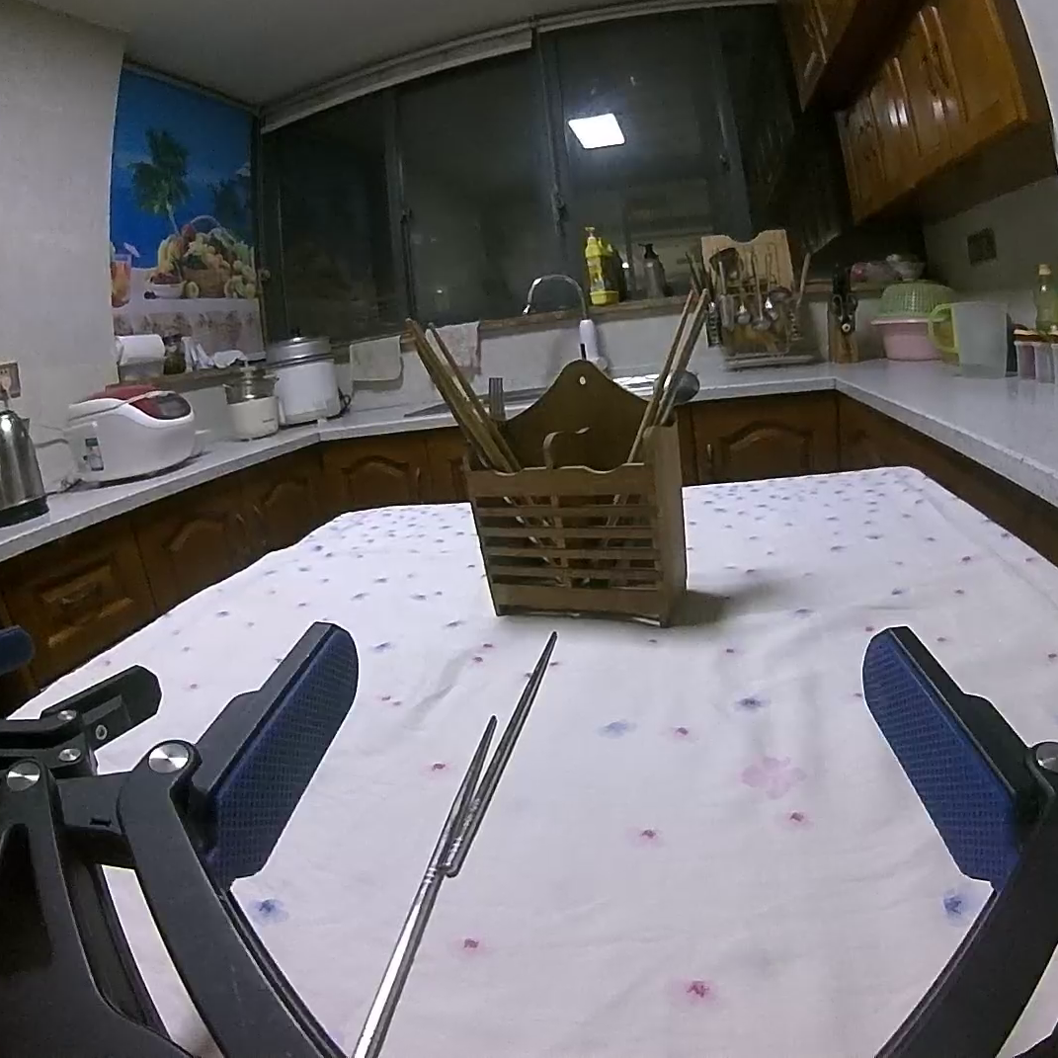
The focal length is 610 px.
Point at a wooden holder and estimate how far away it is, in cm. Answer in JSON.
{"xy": [569, 538], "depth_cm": 42.4}
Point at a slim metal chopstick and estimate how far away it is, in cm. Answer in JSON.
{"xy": [475, 792], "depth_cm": 25.3}
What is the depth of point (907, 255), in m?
1.861
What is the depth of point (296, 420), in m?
1.823
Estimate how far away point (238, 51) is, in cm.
162.9
